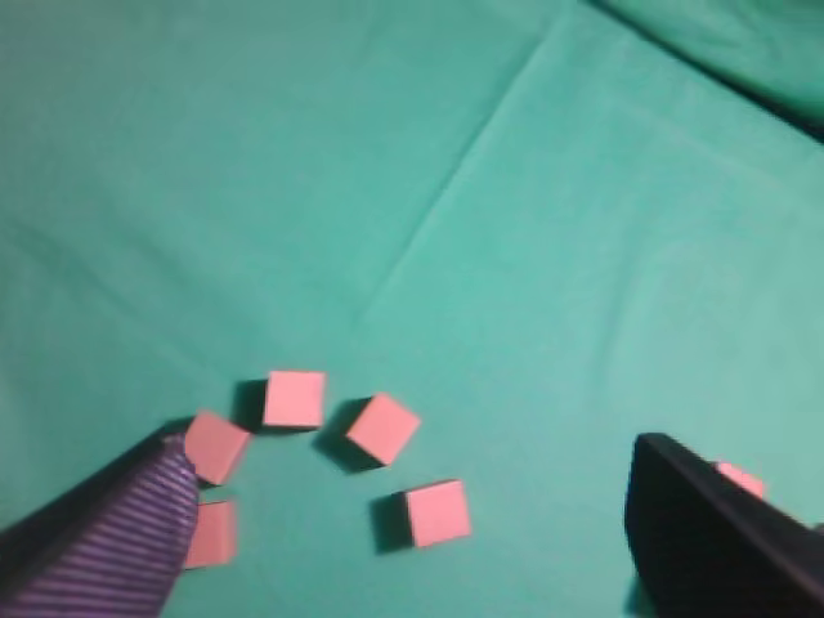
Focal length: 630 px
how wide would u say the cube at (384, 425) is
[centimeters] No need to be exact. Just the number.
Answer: 3
